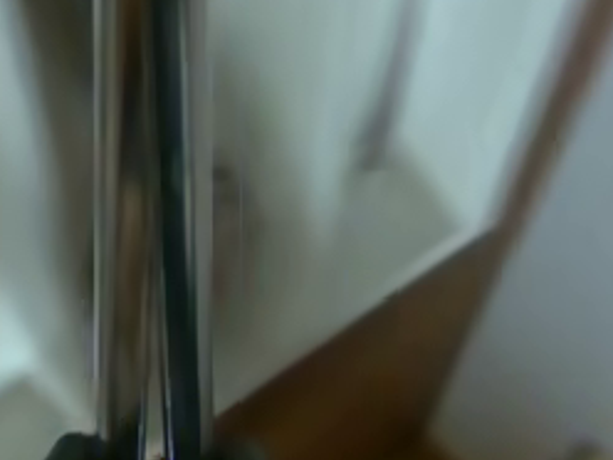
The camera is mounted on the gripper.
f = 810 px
(1) Find the depth of the surface at (x=364, y=446). In centimetres, please.
Solution: 79.7 cm.
(2) Between the surface at (x=8, y=246) and the thin metal utensil at (x=401, y=23), which is at greater depth?
Solution: The thin metal utensil at (x=401, y=23).
(3) Guess how far the surface at (x=332, y=251) is from the lens. In centimetres, please.
Solution: 37.5 cm.
(4) In terms of distance to the camera, which is greater: the surface at (x=248, y=50) or the surface at (x=431, y=216)?
Solution: The surface at (x=431, y=216).
(5) Depth to the surface at (x=490, y=137), please. In centimetres, please.
Solution: 35.8 cm.
(6) Calculate the distance from the thin metal utensil at (x=401, y=23) to the surface at (x=332, y=251). In centimetres, please.
Solution: 10.6 cm.
(7) What distance is the surface at (x=292, y=241) from the camera at (centimetres)?
Solution: 31.2 cm.
